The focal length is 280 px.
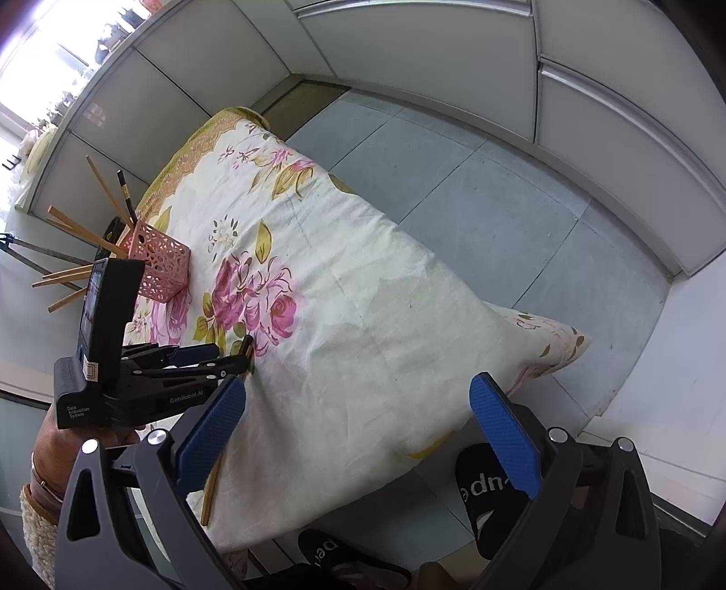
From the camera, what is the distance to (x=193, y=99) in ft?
2.53

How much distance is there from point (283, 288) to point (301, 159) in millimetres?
171

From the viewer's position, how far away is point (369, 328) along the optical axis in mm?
205

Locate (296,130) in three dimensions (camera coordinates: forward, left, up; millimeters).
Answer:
(873, 226, 622)

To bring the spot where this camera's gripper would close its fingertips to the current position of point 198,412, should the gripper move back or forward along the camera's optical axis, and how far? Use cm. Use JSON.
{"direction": "back", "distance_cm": 4.9}

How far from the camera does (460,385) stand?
0.552ft

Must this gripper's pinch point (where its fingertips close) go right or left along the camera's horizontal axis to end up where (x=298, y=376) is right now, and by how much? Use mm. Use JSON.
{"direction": "left", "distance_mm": 50}

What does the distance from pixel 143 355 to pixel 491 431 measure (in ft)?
0.83

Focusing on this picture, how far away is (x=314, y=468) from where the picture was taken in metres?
0.19

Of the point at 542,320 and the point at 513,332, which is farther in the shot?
the point at 542,320

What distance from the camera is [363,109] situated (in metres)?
0.77

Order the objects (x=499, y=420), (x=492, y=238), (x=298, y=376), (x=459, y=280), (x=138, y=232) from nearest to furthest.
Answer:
(x=499, y=420) < (x=459, y=280) < (x=298, y=376) < (x=138, y=232) < (x=492, y=238)

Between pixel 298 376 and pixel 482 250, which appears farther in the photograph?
pixel 482 250

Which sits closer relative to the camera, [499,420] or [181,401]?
[499,420]

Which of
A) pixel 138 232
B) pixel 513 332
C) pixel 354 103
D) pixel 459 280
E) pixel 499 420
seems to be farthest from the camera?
pixel 354 103

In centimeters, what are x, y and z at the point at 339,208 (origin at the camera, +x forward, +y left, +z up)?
(25.3, 1.7, 8.6)

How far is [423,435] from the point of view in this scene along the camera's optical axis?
0.17 metres

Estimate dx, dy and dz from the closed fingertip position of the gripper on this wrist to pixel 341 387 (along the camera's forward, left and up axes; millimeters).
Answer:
(72, 13, -29)

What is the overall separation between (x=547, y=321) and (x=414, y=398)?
5.47 inches

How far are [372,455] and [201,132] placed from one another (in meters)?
0.72

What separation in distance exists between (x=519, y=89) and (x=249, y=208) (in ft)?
1.63

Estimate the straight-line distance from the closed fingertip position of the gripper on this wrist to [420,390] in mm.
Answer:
67

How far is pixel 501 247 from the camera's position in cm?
48.9

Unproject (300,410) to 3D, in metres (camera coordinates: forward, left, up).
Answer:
(0.210, 0.046, -0.088)

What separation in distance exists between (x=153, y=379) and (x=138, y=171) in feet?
3.92

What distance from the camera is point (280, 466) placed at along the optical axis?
0.662 ft

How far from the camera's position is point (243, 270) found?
28.3cm
